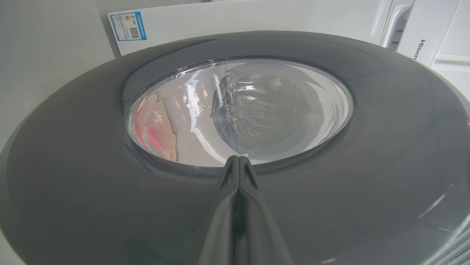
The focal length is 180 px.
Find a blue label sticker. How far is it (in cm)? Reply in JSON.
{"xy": [128, 25], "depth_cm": 47.0}
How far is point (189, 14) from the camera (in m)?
0.428
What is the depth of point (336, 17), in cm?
35.1
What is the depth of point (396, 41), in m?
0.341
